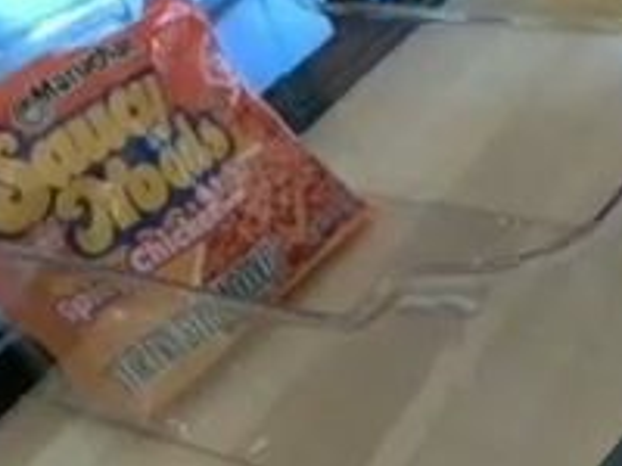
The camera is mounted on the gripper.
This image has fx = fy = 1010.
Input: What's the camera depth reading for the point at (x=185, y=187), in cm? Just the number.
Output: 37.7
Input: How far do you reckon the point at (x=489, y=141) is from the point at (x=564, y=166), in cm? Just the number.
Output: 4.7
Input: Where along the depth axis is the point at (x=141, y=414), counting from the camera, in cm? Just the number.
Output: 36.1
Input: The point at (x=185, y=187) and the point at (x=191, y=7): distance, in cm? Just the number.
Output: 7.6
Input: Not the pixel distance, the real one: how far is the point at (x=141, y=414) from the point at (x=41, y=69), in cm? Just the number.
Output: 11.8
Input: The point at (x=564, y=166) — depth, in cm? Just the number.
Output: 43.1
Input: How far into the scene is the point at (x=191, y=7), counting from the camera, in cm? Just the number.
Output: 40.8
